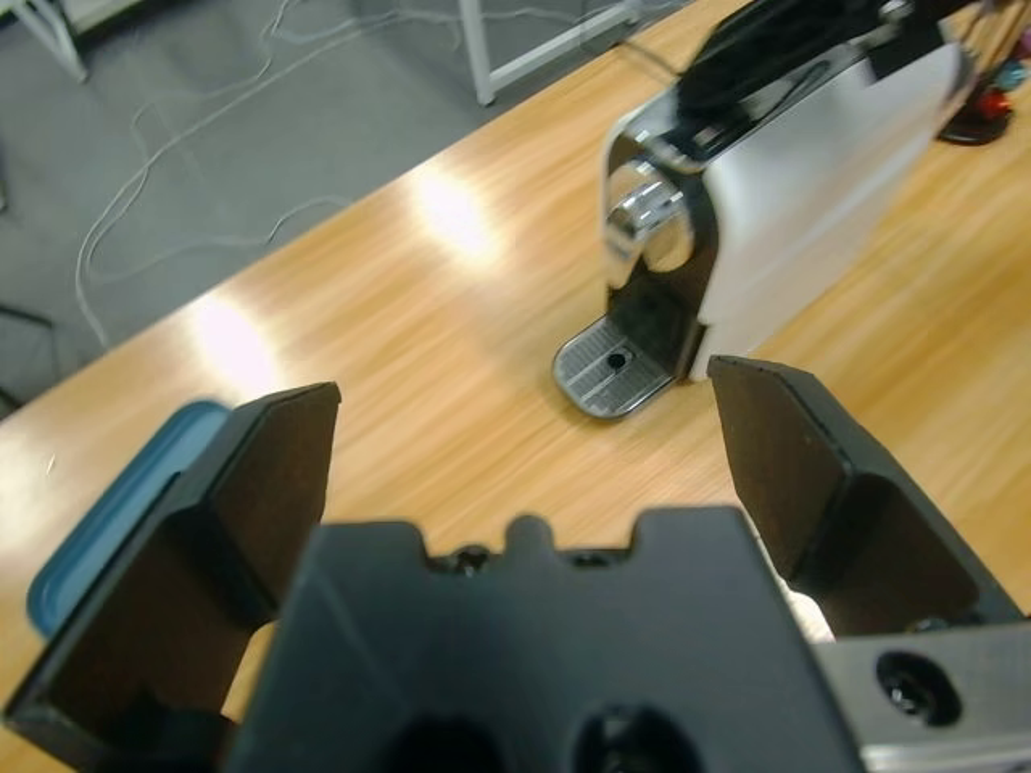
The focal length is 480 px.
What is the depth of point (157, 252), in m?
1.73
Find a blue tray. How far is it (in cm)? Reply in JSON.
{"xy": [184, 435], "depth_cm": 45.1}
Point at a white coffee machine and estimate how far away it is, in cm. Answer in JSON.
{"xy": [753, 177], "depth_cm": 23.2}
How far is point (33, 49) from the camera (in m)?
2.65
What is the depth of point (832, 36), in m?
0.18
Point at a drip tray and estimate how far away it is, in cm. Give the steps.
Location: (603, 371)
Endpoints: (572, 339), (638, 405)
Size in the image = sqrt((638 - 572)^2 + (405 - 339)^2) = 93 px
Physical size ≈ 8.2 cm
Depth = focal length * physical size / size in the image = 480 * 8.2 / 93 = 42.3 cm
